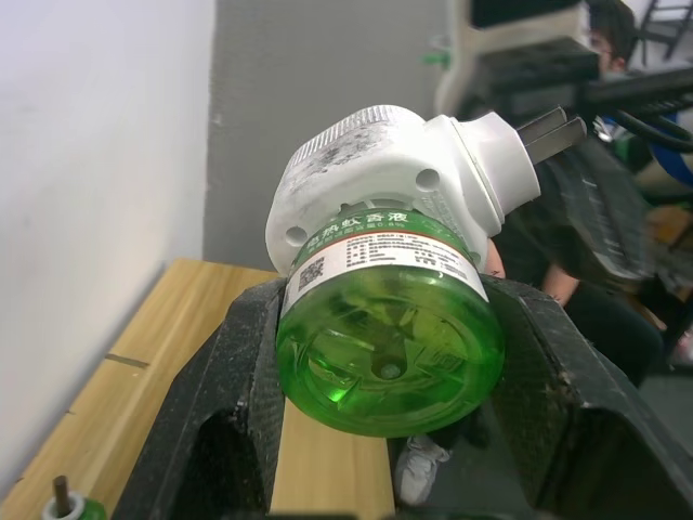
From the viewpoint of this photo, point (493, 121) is 118 millimetres away.
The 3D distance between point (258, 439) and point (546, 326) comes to 49 millimetres.
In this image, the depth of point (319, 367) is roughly 81 millimetres.
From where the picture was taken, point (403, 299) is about 73 millimetres away.
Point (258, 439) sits 64 millimetres from the camera.
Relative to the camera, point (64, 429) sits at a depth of 356 millimetres.
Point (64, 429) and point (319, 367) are 378 millimetres apart.
